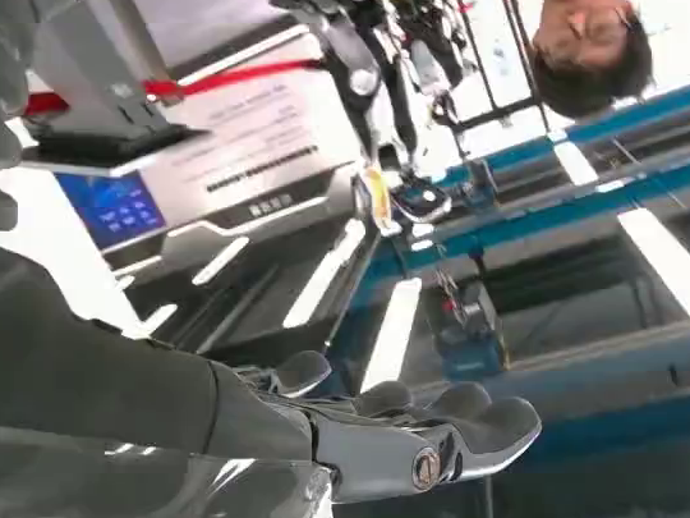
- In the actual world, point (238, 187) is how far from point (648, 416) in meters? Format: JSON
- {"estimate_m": 6.85}
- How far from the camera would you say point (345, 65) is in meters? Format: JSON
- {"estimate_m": 1.91}
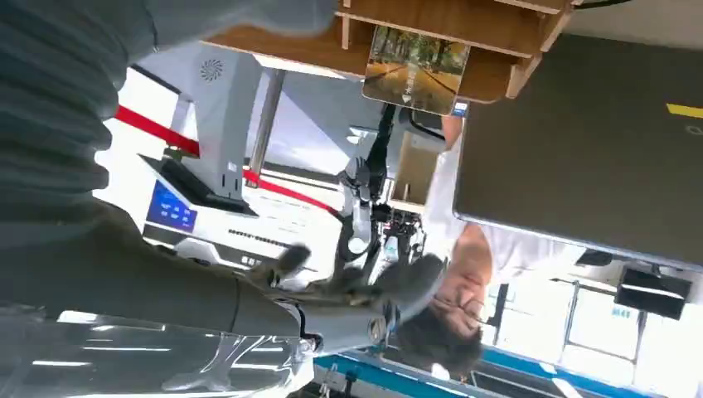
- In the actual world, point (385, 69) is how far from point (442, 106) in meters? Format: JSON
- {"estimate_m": 0.04}
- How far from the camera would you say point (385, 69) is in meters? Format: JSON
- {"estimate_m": 0.21}
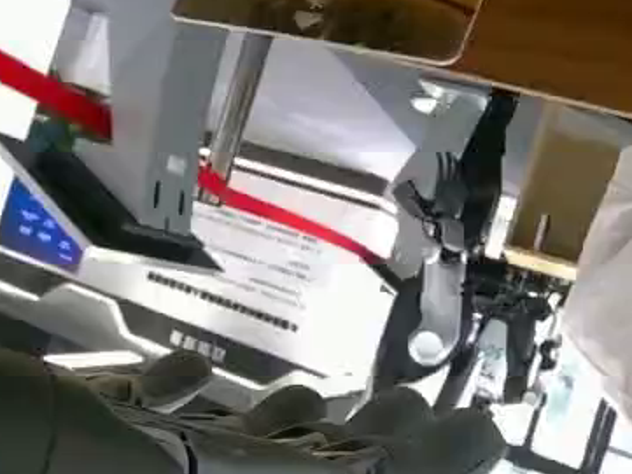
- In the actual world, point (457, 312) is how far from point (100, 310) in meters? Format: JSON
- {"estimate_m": 7.08}
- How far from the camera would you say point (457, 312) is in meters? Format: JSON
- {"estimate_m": 1.85}
